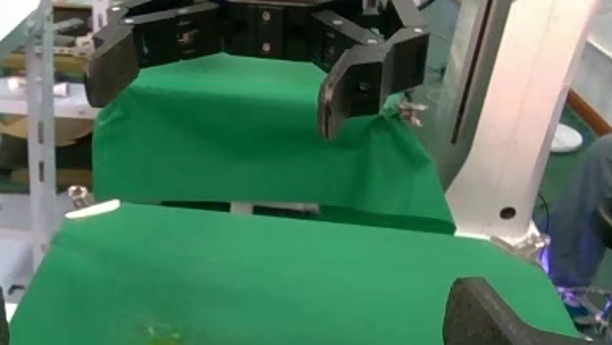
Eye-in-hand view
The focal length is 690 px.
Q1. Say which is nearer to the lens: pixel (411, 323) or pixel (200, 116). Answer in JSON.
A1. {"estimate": "pixel (411, 323)"}

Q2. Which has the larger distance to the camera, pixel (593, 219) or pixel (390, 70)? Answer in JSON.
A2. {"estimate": "pixel (593, 219)"}

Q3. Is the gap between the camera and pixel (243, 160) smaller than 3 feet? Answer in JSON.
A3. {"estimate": false}

